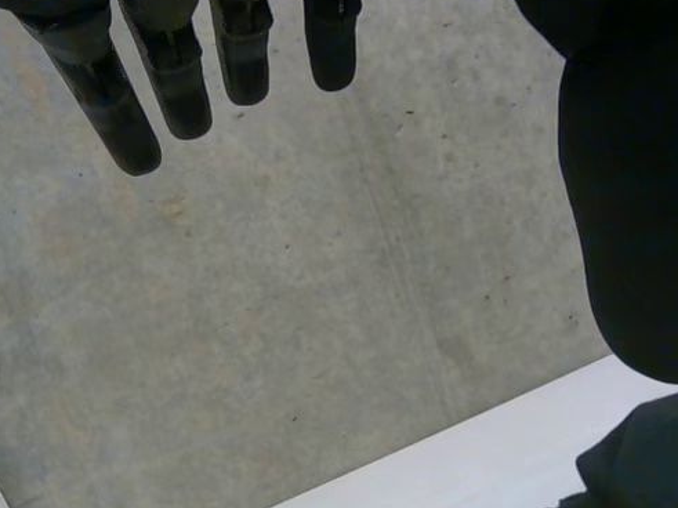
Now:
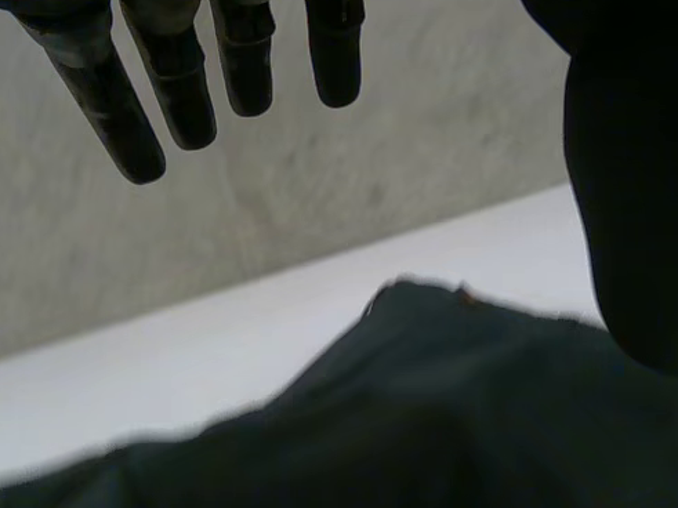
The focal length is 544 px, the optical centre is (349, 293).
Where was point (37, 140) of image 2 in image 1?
[263, 316]
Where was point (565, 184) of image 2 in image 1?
out of view
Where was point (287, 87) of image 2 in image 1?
[479, 233]
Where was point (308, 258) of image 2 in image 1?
[510, 394]
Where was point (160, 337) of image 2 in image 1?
[387, 496]
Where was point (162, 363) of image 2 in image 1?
out of view
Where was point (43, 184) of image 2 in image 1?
[268, 355]
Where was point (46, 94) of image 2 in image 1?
[269, 275]
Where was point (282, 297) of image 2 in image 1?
[499, 443]
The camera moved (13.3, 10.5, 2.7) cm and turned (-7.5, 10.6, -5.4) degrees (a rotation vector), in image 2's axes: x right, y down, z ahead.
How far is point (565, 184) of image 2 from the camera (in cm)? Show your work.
In image 1: out of view, so can't triangulate
Depth: about 92.7 cm
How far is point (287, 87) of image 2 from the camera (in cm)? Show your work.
In image 1: (479, 233)
Lens distortion: small
Without the rotation = (479, 233) rotated by (7.5, -10.6, 5.4) degrees = (386, 170)
Parallax in x = 386 - 287 = 99 px
Pixels from centre = 386 - 349 = 37 px
Depth = (focal length * move right - pixels from centre * move ahead) / parallax = (544 * 13.3 - 37 * 2.7) / 99 = (7235.2 - 99.9) / 99 = 7135.3 / 99 = 72.1 cm
